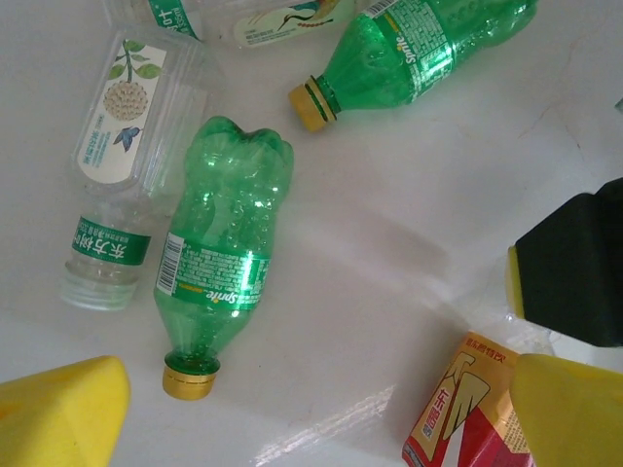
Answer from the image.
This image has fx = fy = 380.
- the yellow cap at pixel column 182, row 386 alignment move from the tool axis: Left: 3.0 inches, down: 3.9 inches
- the green Sprite bottle at pixel column 215, row 262 offset from the fingertips along pointing direction: 4.0 inches
- forward reach from the gripper tips to the yellow cap at pixel column 182, row 386: 3.4 inches
- sideways move to the green Sprite bottle at pixel column 215, row 262: Left: 2.0 inches
